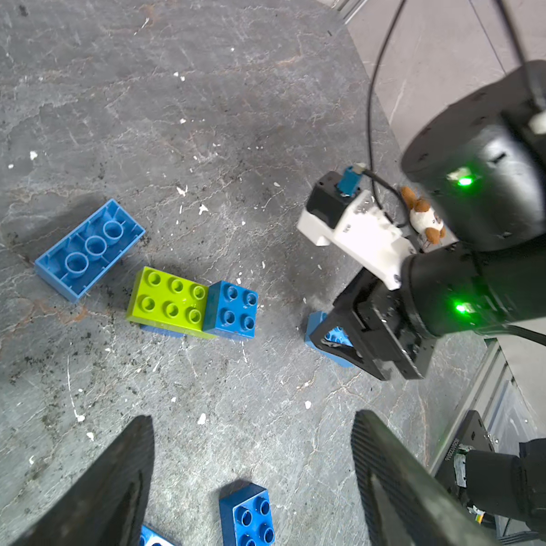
Input: Coming at the upside-down long blue brick at (88, 247) from the side nearest the gripper: is that from the right or left in the image?
Output: right
Input: If I put my fingers on the right side of the blue square brick at (233, 306), from the camera's view, are they between the blue square brick at (233, 306) and the upside-down long blue brick at (88, 247)?
Output: no
Input: Nudging the lime-green brick at (169, 300) sideways with fingers on its right side in the camera's view: toward the gripper or away from the gripper?
Output: away from the gripper
Input: For someone behind the camera facing the same way, is the lime-green brick at (169, 300) on their right-hand side?
Output: no
